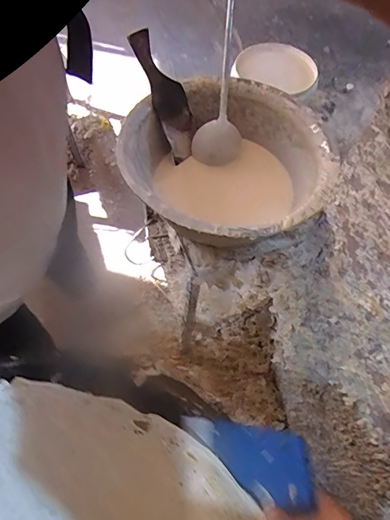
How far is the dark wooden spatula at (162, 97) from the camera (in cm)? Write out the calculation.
Opposite edges: (142, 29), (189, 156)
Physical size ≈ 28.7 cm
Size in the image = √((189 - 142)² + (156 - 29)²) = 135 px
Focal length ≈ 400 px
Distance from the camera = focal length · physical size / size in the image = 400 · 28.7 / 135 = 85.0 cm
